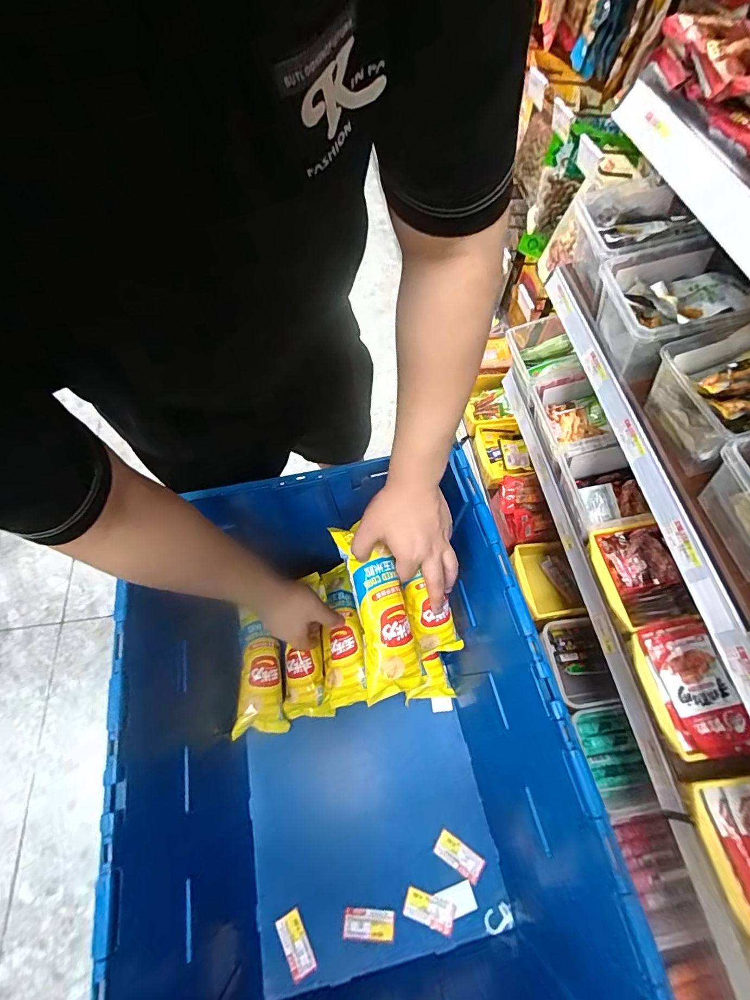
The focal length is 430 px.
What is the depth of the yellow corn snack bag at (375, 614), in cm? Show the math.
Endpoints: (355, 524), (393, 695)
Physical size ≈ 20.1 cm
Apparent size = √((393 − 355)² + (695 − 524)²) = 175 px
Distance from the camera = focal length × physical size / apparent size = 430 × 20.1 / 175 = 49.4 cm
